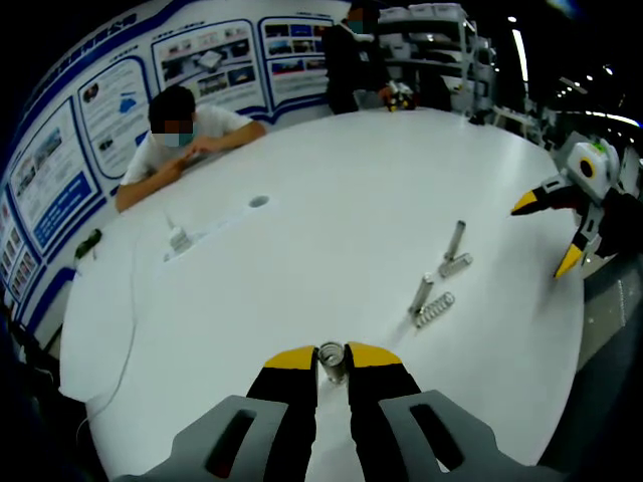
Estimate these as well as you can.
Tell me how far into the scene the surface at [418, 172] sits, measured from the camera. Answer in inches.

16.7 inches.

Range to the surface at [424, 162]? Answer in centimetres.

46.3 centimetres.

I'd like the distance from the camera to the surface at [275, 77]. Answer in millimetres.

1581 millimetres.

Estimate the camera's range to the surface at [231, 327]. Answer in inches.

8.2 inches.

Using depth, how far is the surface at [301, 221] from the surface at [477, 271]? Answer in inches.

10.5 inches.

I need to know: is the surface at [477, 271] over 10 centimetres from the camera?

Yes.

